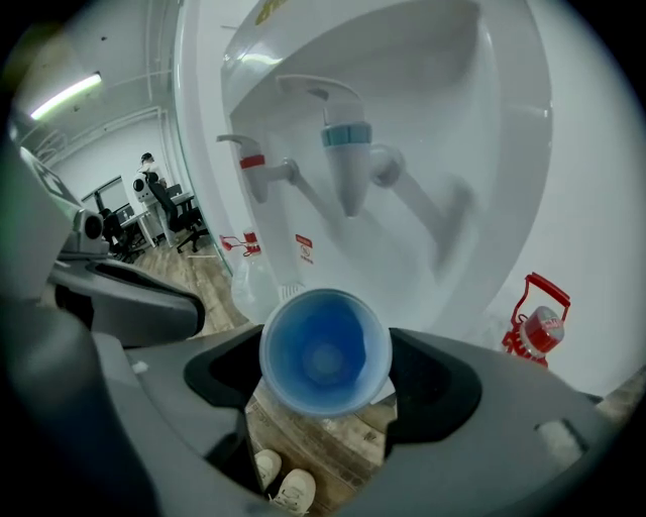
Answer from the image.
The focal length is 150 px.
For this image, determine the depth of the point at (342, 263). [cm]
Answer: 17.2cm
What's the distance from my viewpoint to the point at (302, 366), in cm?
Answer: 8.9cm
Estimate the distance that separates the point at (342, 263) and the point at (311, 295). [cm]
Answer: 8.9cm
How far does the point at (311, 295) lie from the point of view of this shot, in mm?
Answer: 90mm
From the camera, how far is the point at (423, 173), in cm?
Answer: 7.5cm
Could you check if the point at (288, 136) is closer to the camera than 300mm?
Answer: yes
